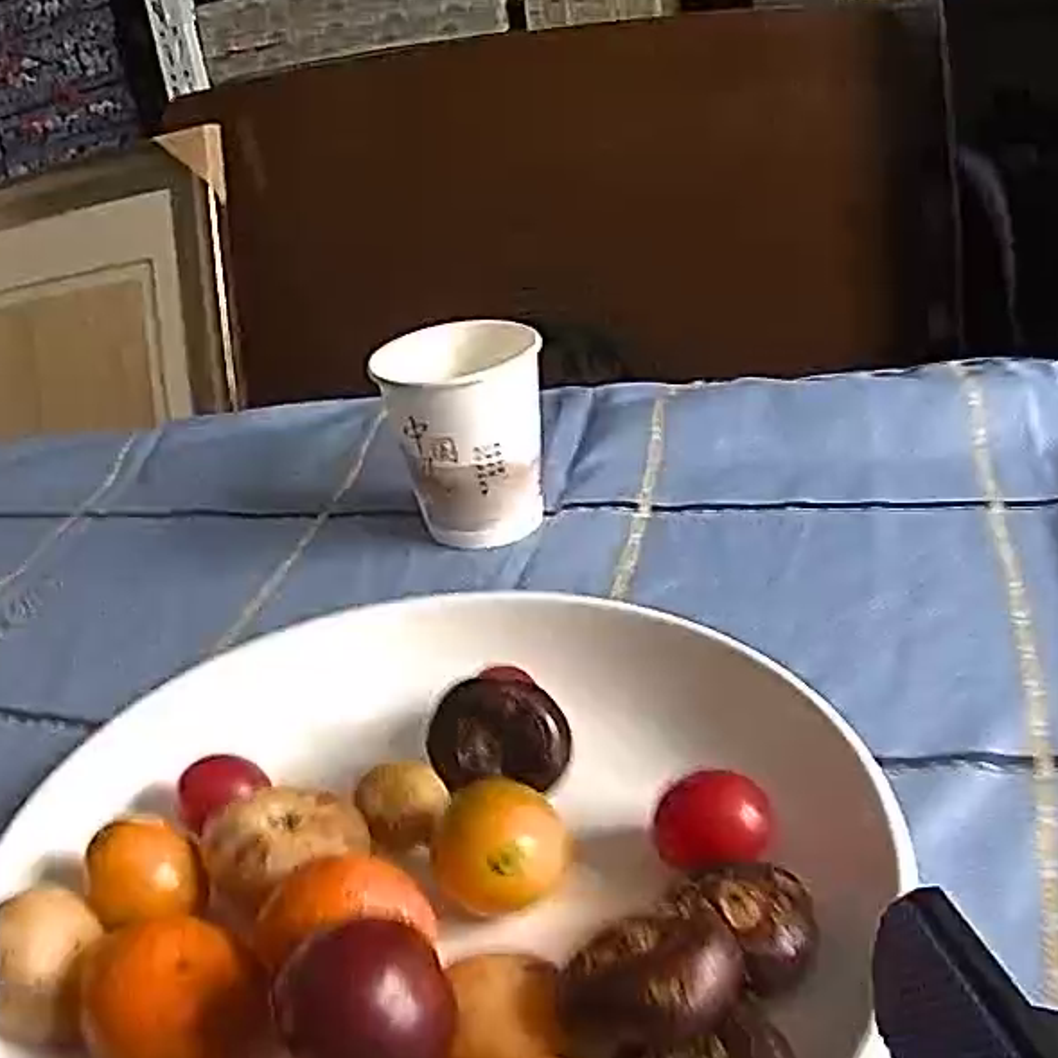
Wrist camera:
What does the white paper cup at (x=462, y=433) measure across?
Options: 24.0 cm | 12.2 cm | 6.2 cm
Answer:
6.2 cm
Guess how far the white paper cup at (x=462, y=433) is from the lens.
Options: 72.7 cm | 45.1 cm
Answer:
45.1 cm
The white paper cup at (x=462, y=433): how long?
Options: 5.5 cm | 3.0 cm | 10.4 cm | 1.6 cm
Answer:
10.4 cm
